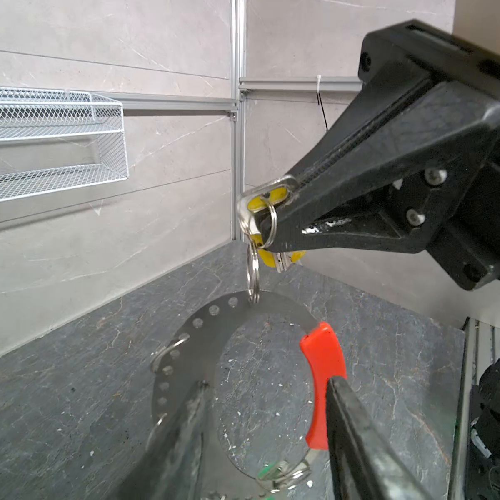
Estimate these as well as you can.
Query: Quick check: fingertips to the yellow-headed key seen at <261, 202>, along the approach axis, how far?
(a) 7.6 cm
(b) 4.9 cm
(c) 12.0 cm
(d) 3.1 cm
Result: d
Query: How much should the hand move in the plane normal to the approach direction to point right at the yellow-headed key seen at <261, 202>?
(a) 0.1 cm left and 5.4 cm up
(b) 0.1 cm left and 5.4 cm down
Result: a
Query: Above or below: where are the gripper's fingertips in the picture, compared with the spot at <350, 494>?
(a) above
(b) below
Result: a
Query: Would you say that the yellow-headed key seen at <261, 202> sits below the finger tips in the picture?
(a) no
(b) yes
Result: a
